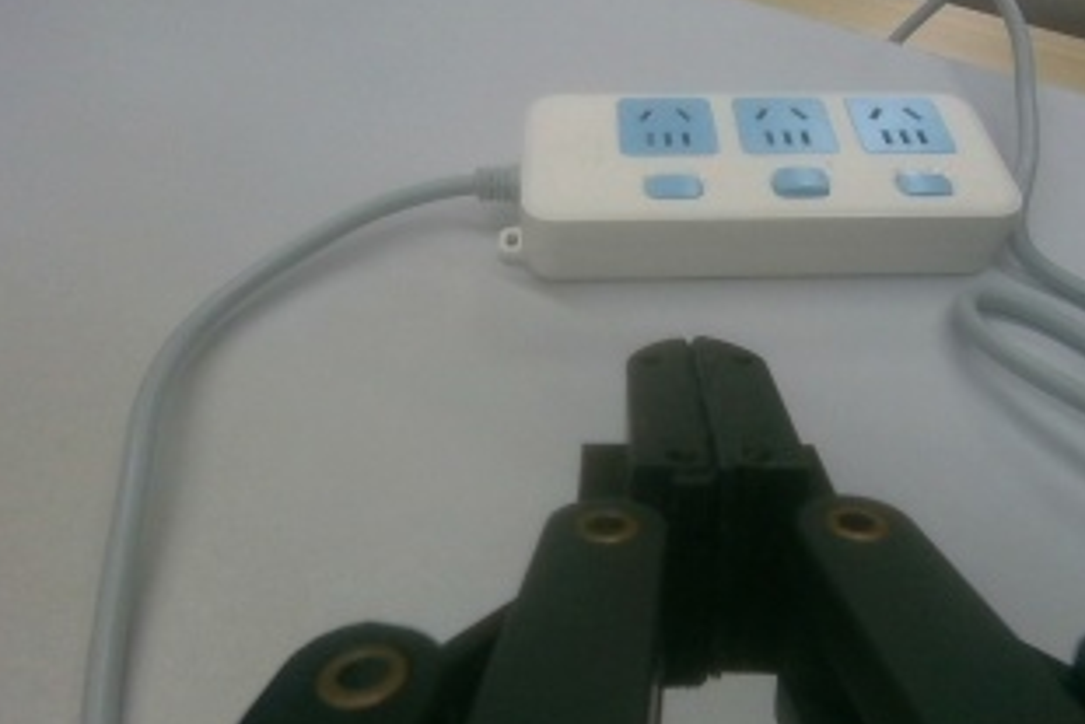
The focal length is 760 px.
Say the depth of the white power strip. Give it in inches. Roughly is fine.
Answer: 10 inches
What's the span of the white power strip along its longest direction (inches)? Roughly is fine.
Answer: 6 inches
